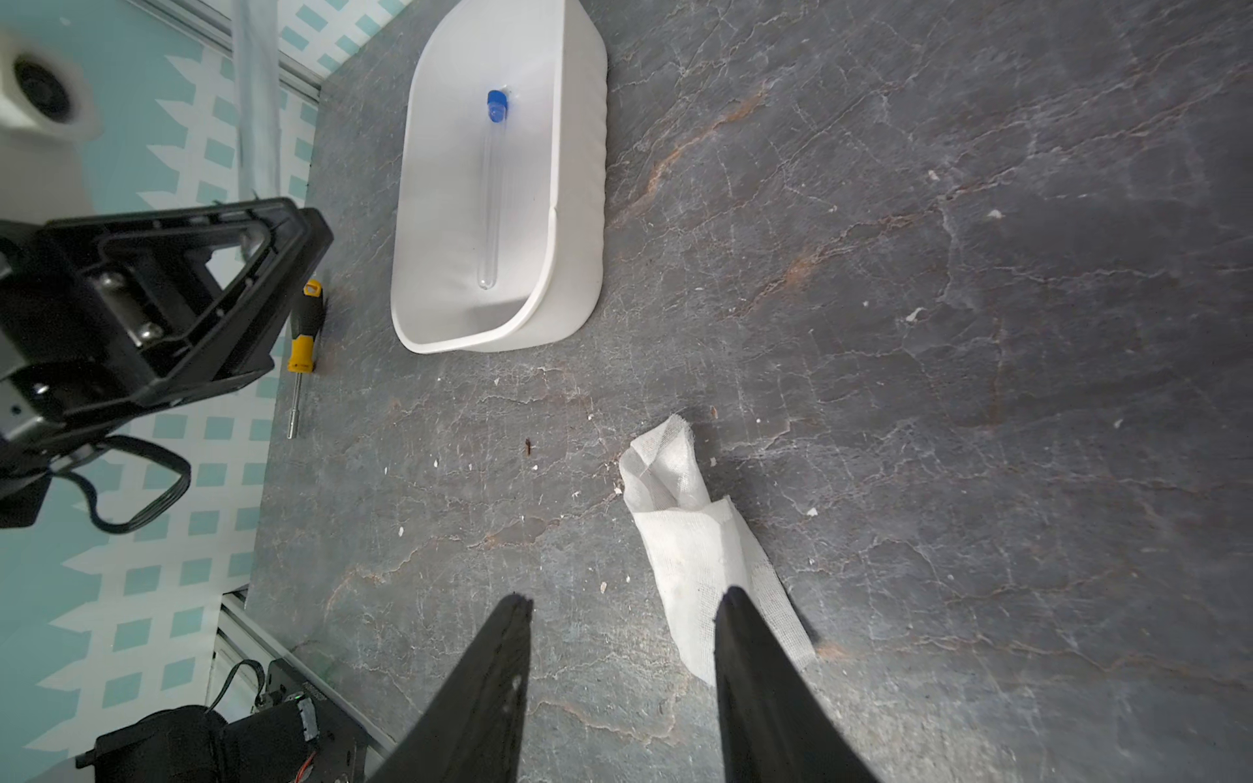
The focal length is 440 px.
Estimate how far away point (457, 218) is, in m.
0.363
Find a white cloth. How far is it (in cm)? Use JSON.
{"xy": [702, 547], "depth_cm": 19.5}
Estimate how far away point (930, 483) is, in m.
0.184
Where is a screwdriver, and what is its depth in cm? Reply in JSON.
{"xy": [310, 305], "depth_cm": 53.2}
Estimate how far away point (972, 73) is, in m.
0.195
